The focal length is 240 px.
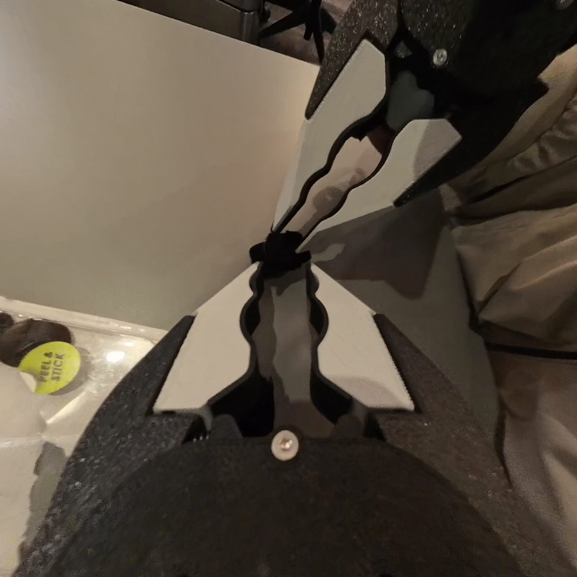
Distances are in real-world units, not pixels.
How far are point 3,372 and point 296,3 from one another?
77.89 inches

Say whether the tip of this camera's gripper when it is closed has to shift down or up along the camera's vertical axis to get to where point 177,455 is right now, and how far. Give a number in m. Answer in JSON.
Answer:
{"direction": "down", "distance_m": 0.049}

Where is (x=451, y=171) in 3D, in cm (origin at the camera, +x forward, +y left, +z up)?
(12.1, -8.2, 5.9)

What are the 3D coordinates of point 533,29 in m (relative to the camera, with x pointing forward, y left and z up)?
(0.097, -0.098, 0.104)

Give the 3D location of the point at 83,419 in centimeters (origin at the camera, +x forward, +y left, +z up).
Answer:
(12.6, 10.7, -6.8)

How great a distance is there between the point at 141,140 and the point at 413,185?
0.676 feet

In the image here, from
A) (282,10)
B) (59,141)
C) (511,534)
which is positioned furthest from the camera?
(282,10)

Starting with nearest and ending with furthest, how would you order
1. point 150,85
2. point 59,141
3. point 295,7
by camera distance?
point 59,141
point 150,85
point 295,7

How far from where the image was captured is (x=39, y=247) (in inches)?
5.92

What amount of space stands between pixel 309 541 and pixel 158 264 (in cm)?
16.7

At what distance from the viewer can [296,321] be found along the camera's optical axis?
178mm

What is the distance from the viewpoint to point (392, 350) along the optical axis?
79 millimetres

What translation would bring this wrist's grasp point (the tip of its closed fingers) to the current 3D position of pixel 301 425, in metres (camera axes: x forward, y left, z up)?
(0.003, -0.008, -0.103)

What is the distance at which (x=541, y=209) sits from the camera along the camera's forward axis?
0.691ft

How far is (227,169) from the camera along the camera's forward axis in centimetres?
20.7

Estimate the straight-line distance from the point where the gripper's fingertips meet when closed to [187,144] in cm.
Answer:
14.7

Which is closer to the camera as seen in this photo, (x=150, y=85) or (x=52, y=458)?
(x=52, y=458)

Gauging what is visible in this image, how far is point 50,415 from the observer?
12.3 centimetres

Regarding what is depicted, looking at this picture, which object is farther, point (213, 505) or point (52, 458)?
point (52, 458)

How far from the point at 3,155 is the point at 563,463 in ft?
1.344

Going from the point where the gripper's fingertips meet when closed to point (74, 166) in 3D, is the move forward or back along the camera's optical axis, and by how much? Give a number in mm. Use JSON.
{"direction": "forward", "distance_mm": 21}

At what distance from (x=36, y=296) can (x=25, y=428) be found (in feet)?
0.230

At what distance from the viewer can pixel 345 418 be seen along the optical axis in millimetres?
60

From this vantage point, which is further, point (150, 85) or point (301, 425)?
point (150, 85)

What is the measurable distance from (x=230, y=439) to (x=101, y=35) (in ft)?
1.144

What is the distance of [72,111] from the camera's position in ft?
0.614

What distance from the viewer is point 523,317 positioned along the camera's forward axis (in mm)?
178
